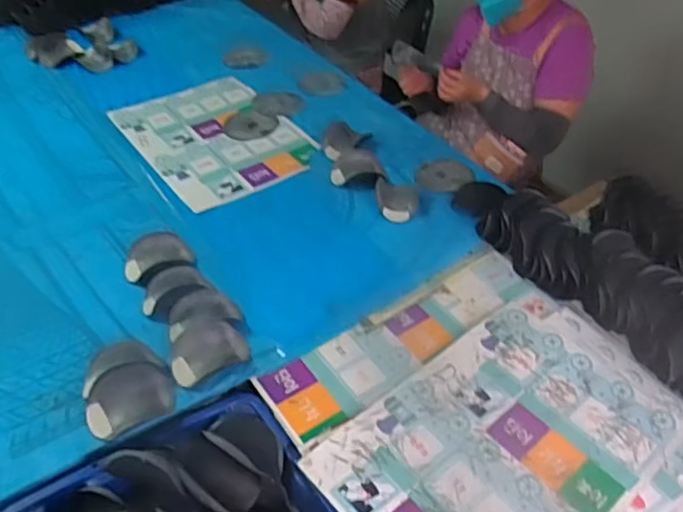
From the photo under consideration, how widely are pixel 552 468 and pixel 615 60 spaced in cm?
172.7

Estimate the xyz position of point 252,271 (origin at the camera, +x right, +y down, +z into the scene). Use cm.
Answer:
(-18.9, 3.6, 132.6)

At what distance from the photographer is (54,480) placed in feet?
3.20

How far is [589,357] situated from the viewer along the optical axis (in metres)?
1.11

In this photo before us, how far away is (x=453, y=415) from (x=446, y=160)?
826mm

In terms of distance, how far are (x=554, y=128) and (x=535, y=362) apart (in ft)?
3.08

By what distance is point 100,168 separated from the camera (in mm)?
1610

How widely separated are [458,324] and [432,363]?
120mm

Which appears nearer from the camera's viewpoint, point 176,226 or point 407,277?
point 407,277

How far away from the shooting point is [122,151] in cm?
167.4

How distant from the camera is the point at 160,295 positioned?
1.25 meters

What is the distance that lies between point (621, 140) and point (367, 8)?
1125 millimetres

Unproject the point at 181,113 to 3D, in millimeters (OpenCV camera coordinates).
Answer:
(-468, -419, 1851)

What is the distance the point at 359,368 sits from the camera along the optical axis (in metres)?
1.11

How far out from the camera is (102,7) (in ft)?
7.79

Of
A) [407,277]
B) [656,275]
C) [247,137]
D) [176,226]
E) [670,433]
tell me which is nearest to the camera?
[670,433]

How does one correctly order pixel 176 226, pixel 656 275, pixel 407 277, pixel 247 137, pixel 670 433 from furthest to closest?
pixel 247 137 → pixel 176 226 → pixel 407 277 → pixel 656 275 → pixel 670 433

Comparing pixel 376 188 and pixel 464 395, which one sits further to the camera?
pixel 376 188

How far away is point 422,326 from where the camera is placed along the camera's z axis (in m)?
1.17

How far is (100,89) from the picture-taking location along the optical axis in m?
1.97

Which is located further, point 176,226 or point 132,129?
point 132,129

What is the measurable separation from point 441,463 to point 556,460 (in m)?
0.19

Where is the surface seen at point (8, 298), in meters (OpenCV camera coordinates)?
(-0.672, 0.089, 1.280)
